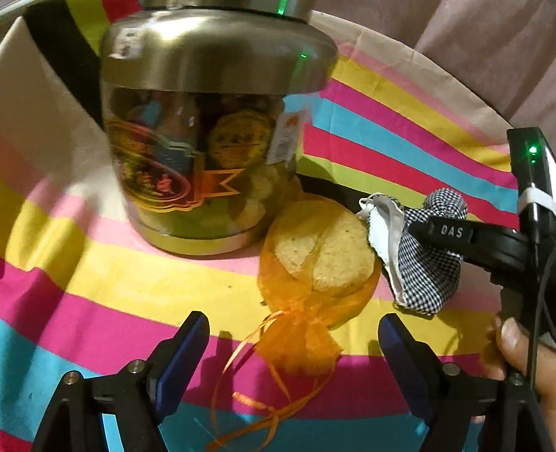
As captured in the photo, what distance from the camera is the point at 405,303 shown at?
161 millimetres

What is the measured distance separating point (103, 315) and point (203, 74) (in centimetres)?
14.0

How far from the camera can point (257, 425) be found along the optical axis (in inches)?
4.11

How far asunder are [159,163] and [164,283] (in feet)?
0.25

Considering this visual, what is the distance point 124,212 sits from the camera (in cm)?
17.1

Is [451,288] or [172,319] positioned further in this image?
[451,288]

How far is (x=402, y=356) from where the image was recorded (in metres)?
0.08

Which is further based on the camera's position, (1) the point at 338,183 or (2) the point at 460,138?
(2) the point at 460,138

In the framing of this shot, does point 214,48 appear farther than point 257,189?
No

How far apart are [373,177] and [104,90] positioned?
0.924ft

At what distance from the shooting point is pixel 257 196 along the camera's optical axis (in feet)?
0.48

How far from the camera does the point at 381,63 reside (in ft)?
1.07

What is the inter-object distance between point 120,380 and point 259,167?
11.1cm

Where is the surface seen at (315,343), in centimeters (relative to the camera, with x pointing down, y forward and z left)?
(6.0, 12.0, -1.9)

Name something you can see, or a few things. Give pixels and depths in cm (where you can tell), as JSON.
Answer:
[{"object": "orange mesh pouch", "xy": [318, 265]}, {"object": "large jar", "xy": [210, 123], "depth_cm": 9.7}, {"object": "striped cloth", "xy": [69, 269]}, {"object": "black-and-white checked cloth", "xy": [426, 265], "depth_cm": 17.2}]

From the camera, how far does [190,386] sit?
0.365 feet

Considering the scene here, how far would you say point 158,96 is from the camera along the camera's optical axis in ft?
0.28

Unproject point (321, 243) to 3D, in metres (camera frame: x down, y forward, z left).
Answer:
(0.012, 0.171, -0.030)
